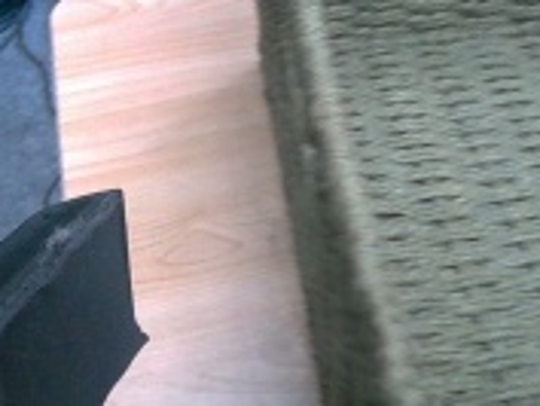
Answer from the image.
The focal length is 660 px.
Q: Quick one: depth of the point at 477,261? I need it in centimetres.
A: It's roughly 24.8 cm from the lens.
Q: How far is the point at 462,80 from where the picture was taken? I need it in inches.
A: The depth is 12.4 in.
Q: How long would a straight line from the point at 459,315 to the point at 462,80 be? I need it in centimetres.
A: approx 13.2 cm
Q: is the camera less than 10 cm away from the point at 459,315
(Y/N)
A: N
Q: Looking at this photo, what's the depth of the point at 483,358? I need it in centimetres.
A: Somewhere near 22.2 cm.
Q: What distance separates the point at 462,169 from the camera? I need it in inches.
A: I'd estimate 11.0 in.
